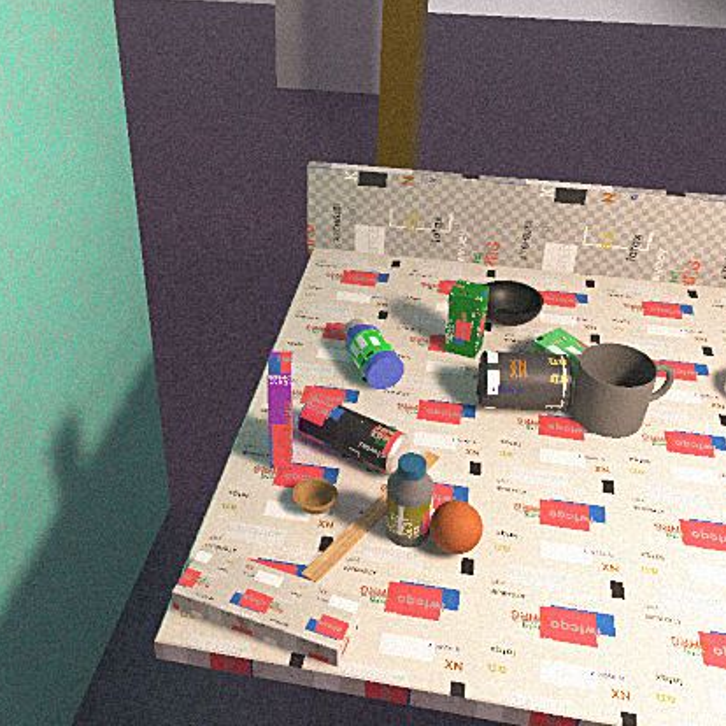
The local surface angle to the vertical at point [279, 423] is 0°.
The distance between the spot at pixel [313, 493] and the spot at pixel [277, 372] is 5.8 inches.
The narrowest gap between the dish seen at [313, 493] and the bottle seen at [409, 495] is 2.3 inches.
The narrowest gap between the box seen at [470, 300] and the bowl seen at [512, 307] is 1.4 inches.
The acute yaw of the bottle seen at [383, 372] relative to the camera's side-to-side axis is 68°.
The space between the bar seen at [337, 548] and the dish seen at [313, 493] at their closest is 1.2 inches.
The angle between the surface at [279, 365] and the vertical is 90°.
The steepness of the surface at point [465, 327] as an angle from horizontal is 90°.
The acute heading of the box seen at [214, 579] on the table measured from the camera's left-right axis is 20°.
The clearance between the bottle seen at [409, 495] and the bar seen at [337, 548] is 0.3 inches.
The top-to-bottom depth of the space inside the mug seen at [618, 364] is 3.1 inches.
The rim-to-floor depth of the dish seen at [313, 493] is 0.6 inches.
